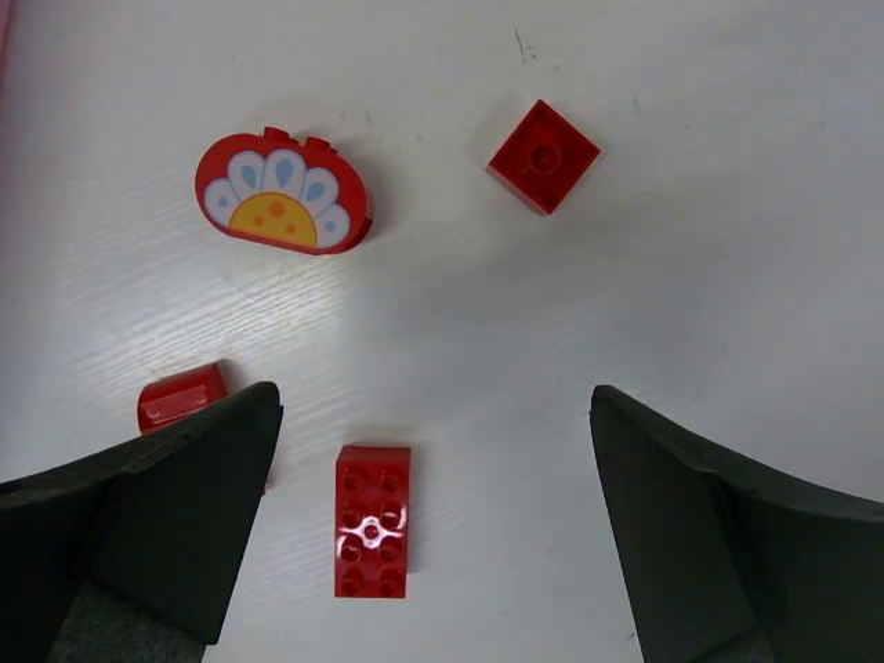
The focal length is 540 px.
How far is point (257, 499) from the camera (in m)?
0.135
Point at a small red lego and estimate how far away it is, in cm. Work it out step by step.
Location: (547, 155)
Edges: (515, 193), (571, 125)
Size in pixels = √((571 - 515)² + (193 - 125)²) = 88 px
True size ≈ 3.4 cm
Distance from the camera = focal length · true size / size in pixels = 540 · 3.4 / 88 = 20.9 cm
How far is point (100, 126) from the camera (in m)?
0.222
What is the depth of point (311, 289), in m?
0.235
